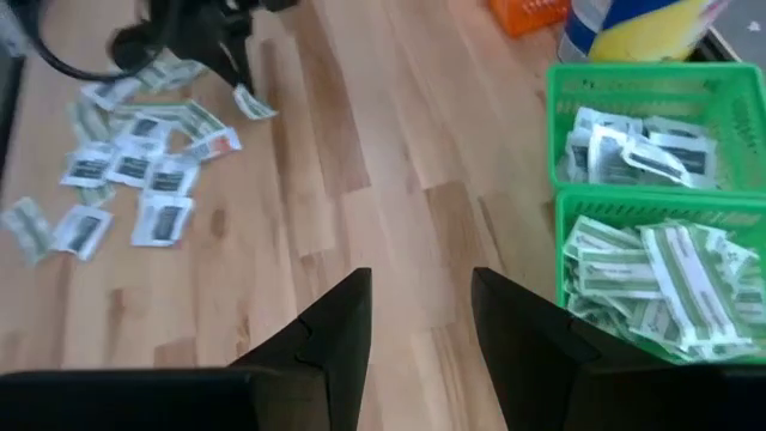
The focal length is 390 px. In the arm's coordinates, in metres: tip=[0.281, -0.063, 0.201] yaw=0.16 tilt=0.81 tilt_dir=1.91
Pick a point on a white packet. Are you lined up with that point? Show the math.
White packet: at (86, 222)
Where the gripper would land if it went straight down: (452, 353)
Offset right in the picture ≈ -0.362 m
Offset up in the picture ≈ 0.127 m
Picture right, in the arm's axes = (cos(yaw), sin(yaw)) = (cos(0.16), sin(0.16)) = (0.987, 0.159)
Picture up, in the arm's axes = (-sin(yaw), cos(yaw)) = (-0.159, 0.987)
Move = offset right × picture right + offset up × picture up = -0.362 × (0.987, 0.159) + 0.127 × (-0.159, 0.987) = (-0.377, 0.068) m
New position = tip + move = (0.281, -0.063) + (-0.377, 0.068) = (-0.096, 0.005) m
Distance to move = √((-0.377)² + 0.068²) = 0.383 m
Lined up (within 0.02 m)? 0.383 ≥ 0.02, so no
